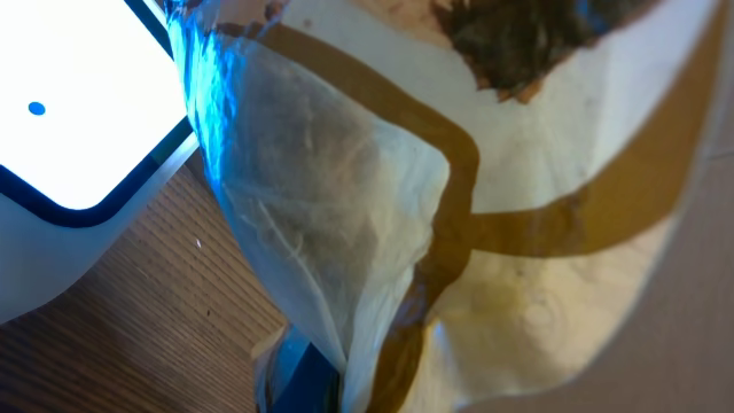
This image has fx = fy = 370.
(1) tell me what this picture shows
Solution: a translucent plastic bag with brown bands fills much of the view, with a bright white panel with a dark rim at the upper left and a brown wood-grain surface below.
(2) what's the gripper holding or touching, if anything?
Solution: it's hard to tell, since no gripper fingers are clearly visible, but a clear plastic bag is right up close to the camera.
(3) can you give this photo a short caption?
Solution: a crinkly see-through plastic bag with brown bands, close up over a wood-grain surface.
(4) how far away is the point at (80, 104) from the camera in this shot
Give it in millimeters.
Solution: Close to 126 mm.
